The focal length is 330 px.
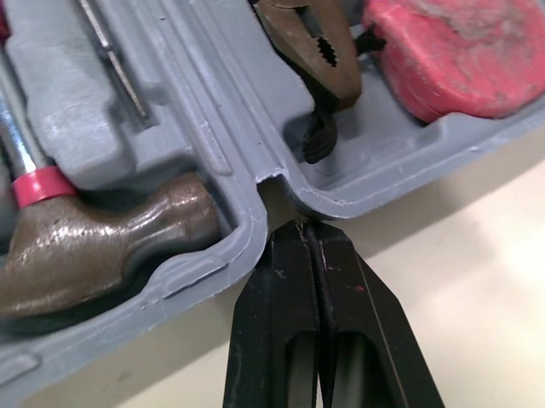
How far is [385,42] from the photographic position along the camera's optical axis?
0.11 meters

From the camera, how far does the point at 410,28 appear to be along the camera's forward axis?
10.7 cm

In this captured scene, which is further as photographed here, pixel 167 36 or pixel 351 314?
pixel 167 36

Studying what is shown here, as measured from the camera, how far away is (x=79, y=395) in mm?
83

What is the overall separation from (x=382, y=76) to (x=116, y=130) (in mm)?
85

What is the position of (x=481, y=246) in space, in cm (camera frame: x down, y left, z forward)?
(1.4, -6.9, 11.1)

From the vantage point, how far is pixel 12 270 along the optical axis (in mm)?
69

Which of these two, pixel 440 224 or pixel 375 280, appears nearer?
pixel 375 280

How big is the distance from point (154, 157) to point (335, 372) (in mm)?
65

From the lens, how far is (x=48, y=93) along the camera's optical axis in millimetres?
82

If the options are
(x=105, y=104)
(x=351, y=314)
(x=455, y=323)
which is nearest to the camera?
(x=351, y=314)

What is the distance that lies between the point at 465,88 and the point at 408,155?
2.9 centimetres

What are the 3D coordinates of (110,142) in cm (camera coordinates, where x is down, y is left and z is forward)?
(-1.5, 4.0, 8.0)

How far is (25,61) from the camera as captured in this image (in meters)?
0.08

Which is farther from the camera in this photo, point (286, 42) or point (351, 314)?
point (286, 42)

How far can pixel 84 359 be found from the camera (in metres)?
0.07

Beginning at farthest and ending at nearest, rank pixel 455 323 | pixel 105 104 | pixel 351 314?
pixel 455 323 → pixel 105 104 → pixel 351 314

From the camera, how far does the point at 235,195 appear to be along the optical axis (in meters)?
0.08

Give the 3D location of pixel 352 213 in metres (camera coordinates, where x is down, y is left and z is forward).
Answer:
(0.002, -0.020, 0.083)

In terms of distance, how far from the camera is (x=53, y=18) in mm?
87

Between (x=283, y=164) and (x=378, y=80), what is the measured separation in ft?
0.17

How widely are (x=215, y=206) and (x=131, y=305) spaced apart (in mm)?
29

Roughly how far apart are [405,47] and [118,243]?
100 mm
